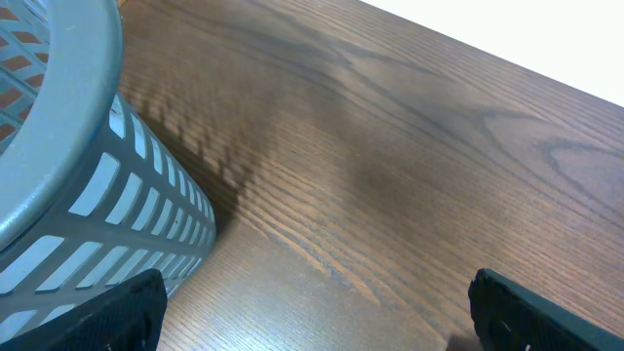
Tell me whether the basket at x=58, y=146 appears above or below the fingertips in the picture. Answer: above
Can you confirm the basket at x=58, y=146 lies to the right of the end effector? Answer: no
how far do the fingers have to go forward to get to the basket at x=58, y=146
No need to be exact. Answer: about 2 cm
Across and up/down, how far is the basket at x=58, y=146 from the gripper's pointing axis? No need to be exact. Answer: 8 cm to the left; 4 cm up
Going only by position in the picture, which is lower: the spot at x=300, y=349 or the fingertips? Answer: the spot at x=300, y=349
